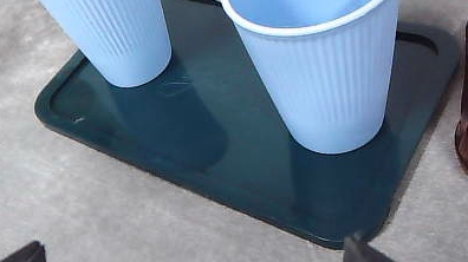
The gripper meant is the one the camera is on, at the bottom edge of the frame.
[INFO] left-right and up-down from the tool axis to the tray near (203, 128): 0.6 cm right, 5.2 cm down.
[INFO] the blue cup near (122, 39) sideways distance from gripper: 4.7 cm left.
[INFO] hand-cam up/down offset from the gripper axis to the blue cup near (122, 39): 0.1 cm up.
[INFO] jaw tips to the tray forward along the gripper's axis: 21.9 cm.
